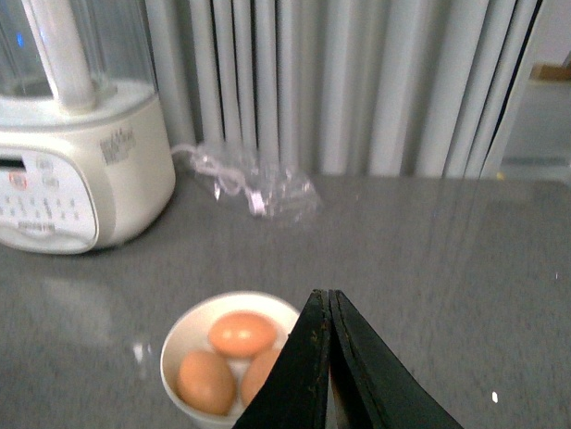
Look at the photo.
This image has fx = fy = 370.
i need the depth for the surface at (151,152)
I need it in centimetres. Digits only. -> 46.4
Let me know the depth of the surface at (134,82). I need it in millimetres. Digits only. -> 501
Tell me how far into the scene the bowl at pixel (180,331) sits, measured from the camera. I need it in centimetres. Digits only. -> 30.5
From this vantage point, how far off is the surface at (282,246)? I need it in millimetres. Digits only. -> 479
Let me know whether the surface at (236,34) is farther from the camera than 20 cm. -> yes
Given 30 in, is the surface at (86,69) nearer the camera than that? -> yes
